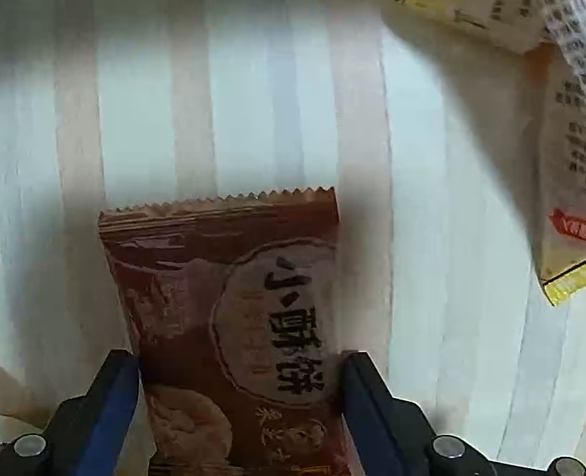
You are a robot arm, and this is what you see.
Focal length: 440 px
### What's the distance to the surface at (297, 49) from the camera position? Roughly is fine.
Approximately 11 centimeters.

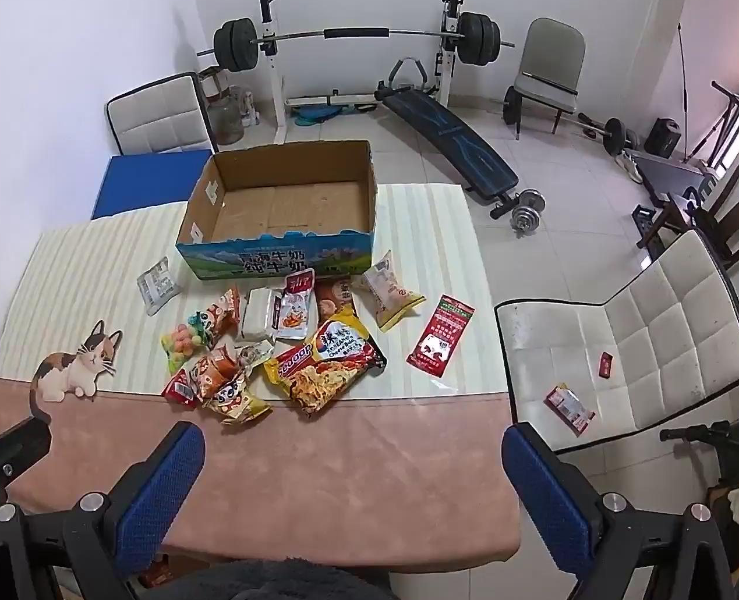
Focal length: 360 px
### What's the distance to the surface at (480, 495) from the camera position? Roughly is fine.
Approximately 43 centimeters.

